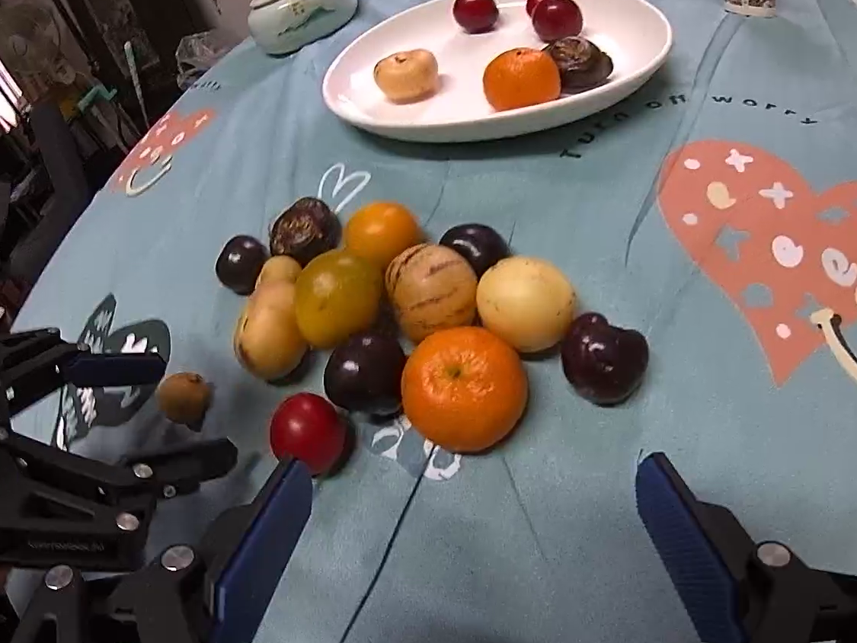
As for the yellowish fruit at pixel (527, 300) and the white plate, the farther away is the white plate.
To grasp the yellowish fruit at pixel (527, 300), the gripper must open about 36 millimetres.
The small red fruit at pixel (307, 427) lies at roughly 167 millimetres from the camera.
